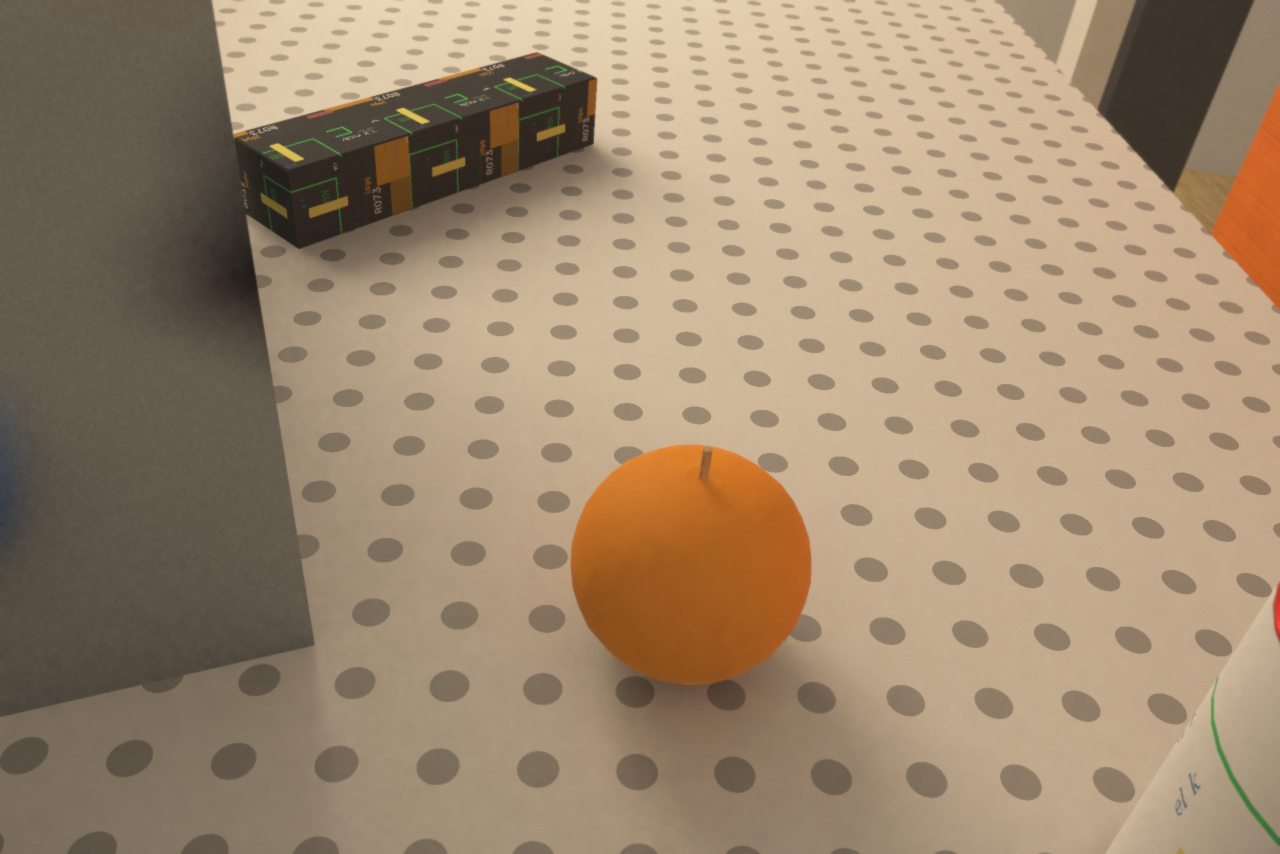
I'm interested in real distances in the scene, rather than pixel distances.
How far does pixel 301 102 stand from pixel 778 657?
1.465 feet

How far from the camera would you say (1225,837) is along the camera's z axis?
0.676 feet

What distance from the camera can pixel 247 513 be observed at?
0.271m

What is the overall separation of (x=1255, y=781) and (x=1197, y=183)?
299.0 cm

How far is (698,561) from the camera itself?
270 millimetres

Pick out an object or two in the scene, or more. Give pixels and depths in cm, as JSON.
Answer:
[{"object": "box", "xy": [411, 146], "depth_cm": 49.9}]

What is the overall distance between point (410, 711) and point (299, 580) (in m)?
0.046

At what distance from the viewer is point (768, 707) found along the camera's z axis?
30.4 centimetres

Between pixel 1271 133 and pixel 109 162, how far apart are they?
1.097 m

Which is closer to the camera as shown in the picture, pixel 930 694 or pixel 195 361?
pixel 195 361

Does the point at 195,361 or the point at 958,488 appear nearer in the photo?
the point at 195,361

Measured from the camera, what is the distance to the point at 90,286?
0.222 meters

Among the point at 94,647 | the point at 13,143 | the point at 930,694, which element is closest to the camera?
the point at 13,143

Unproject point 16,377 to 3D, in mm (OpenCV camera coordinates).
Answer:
(-131, -10, 228)

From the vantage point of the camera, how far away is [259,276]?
1.509 ft

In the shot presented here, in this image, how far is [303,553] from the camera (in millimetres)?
336

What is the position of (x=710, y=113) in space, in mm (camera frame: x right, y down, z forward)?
(42, -186, 642)

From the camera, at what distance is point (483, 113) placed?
1.714 ft
